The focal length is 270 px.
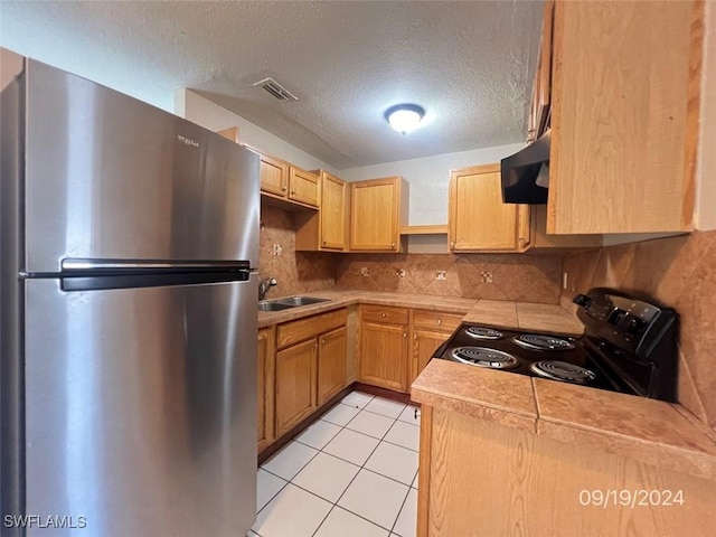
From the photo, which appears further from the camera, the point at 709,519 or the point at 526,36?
the point at 526,36

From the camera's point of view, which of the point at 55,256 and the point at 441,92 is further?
the point at 441,92

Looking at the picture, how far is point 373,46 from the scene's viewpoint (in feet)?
4.44

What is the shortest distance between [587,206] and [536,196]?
776 millimetres

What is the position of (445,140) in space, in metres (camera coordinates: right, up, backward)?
(0.78, 1.13, -2.41)

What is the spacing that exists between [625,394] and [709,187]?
51cm

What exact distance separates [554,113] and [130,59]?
2.01 metres

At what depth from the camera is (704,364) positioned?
58 cm

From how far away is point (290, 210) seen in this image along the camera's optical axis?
263 cm

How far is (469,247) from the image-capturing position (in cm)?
237

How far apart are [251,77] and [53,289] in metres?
1.51

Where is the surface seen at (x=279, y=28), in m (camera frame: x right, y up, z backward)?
(-0.36, 1.11, -1.26)

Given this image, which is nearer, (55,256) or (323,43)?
(55,256)

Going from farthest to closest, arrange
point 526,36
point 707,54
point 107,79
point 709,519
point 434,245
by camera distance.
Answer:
point 434,245
point 107,79
point 526,36
point 707,54
point 709,519

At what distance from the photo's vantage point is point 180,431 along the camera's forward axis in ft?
3.04

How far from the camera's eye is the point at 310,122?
2.12m

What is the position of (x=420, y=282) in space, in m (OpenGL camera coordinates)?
(0.65, -0.15, -2.86)

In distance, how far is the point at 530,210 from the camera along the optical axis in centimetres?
167

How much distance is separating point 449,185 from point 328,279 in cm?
162

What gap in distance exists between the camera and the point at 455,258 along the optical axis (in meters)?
2.72

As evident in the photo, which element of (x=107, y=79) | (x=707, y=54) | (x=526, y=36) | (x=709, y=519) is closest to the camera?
(x=709, y=519)

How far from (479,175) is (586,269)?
1.14 m

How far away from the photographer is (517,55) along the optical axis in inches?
54.7
